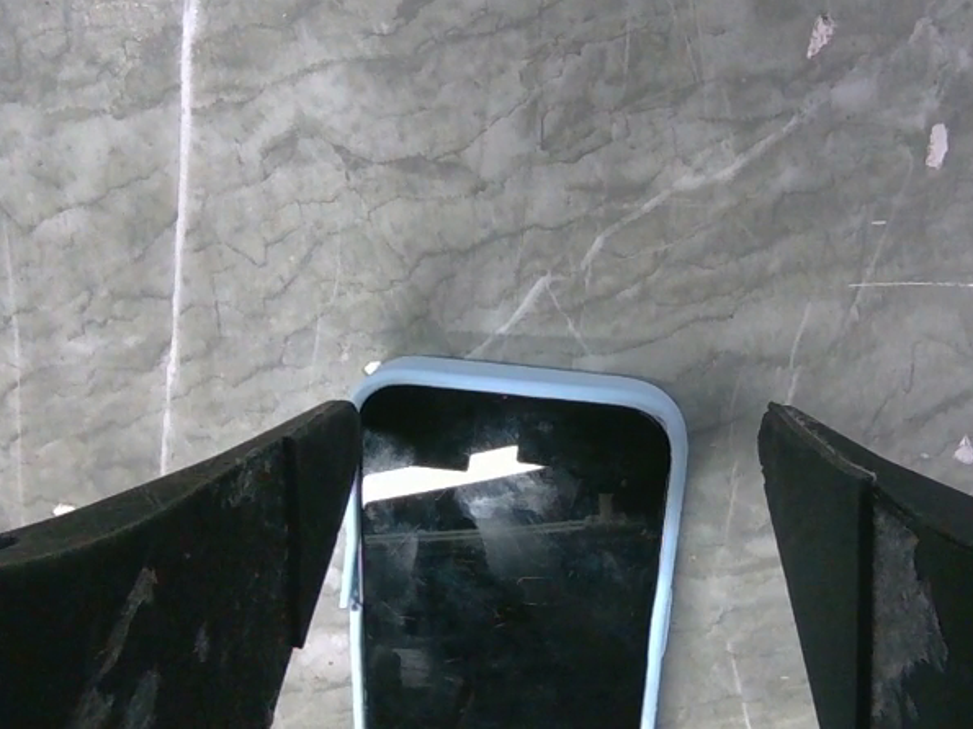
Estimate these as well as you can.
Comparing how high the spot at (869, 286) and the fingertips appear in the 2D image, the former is higher.
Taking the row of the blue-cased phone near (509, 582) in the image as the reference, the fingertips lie above it.
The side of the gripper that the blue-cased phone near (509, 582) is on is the left.
